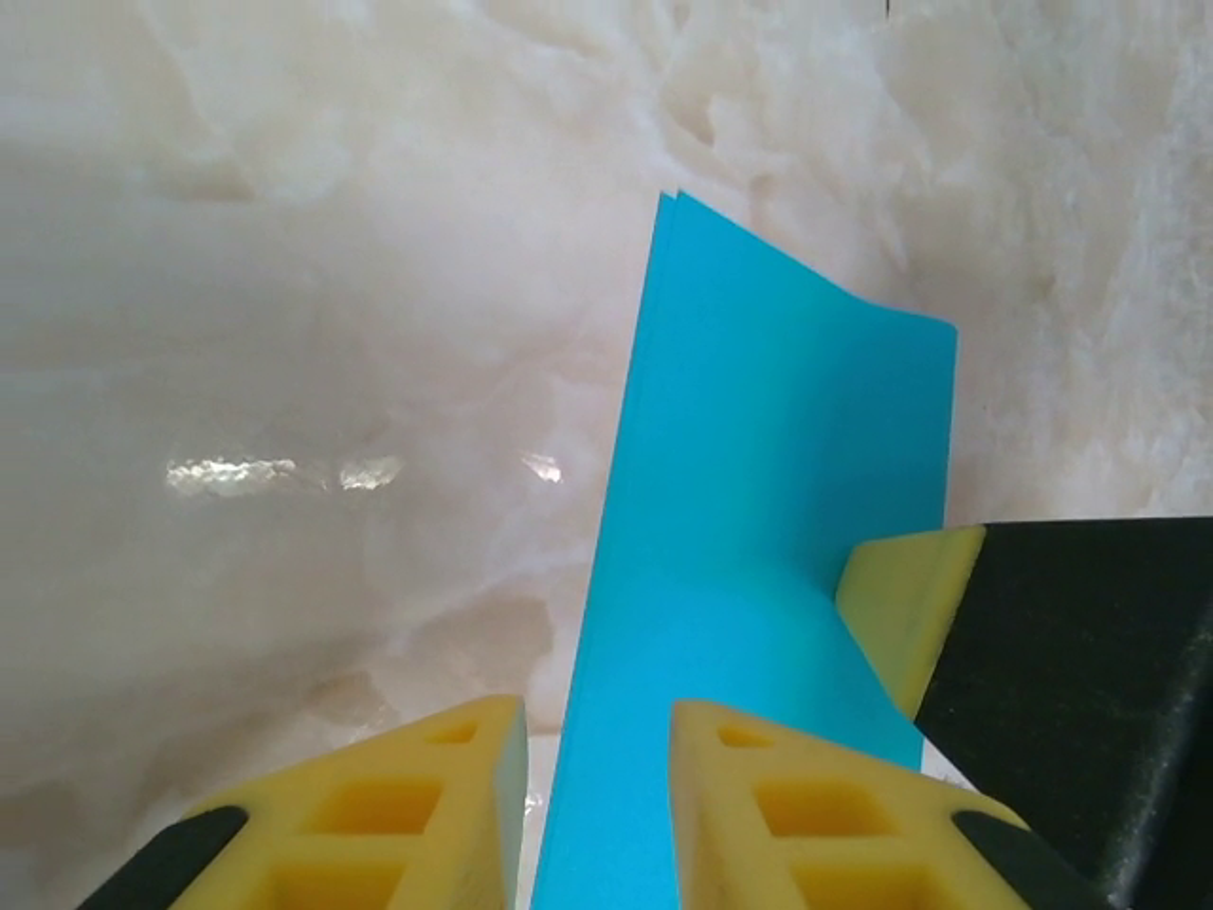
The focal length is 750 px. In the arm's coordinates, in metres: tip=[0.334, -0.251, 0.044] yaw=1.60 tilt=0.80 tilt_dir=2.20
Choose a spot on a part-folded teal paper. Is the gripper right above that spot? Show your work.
Part-folded teal paper: pixel (785, 425)
Going straight down, the gripper lands at: (483, 676)
Error right in the picture ≈ 0.071 m
Error up in the picture ≈ 0.040 m
Picture right, in the arm's axes = (cos(yaw), sin(yaw)) = (cos(1.60), sin(1.60)) = (-0.029, 1.000)
Picture up, in the arm's axes = (-sin(yaw), cos(yaw)) = (-1.000, -0.029)
Move = error right × picture right + error up × picture up = 0.071 × (-0.029, 1.000) + 0.040 × (-1.000, -0.029) = (-0.042, 0.070) m
Target = tip + move = (0.334, -0.251) + (-0.042, 0.070) = (0.292, -0.181) m
Length of the move = √((-0.042)² + 0.070²) = 0.082 m
Lined up (within 0.02 m)? 0.082 ≥ 0.02, so no
